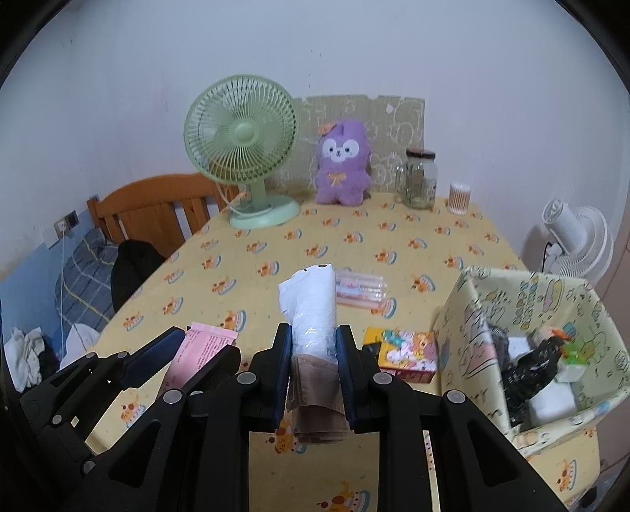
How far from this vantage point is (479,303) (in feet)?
0.488

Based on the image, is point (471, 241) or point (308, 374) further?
point (471, 241)

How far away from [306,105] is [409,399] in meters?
0.689

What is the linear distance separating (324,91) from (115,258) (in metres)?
1.015

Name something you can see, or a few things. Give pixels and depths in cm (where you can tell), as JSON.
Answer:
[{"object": "open fabric box", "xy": [523, 291]}, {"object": "small colourful carton", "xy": [405, 350], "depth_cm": 21.5}, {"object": "green fan", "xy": [242, 136], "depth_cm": 36.3}, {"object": "purple plush toy", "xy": [344, 163], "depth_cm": 53.3}, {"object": "glass jar", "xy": [419, 177]}]

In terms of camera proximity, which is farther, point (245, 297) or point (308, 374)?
point (245, 297)

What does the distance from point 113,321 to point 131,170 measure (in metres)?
0.786

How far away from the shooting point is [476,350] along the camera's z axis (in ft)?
0.426

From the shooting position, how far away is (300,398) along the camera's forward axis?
92mm

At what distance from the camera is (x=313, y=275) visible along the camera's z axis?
14.1 cm

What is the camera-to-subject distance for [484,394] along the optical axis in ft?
0.339

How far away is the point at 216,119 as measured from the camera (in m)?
0.344

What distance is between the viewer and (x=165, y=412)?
0.056 meters

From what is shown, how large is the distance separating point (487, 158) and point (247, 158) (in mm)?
642

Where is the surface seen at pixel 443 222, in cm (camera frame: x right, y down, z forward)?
(29.1, -10.8, 47.7)

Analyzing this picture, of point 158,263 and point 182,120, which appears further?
point 158,263

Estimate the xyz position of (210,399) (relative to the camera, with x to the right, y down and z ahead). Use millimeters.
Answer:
(-34, 43, 68)

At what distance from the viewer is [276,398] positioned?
0.075m
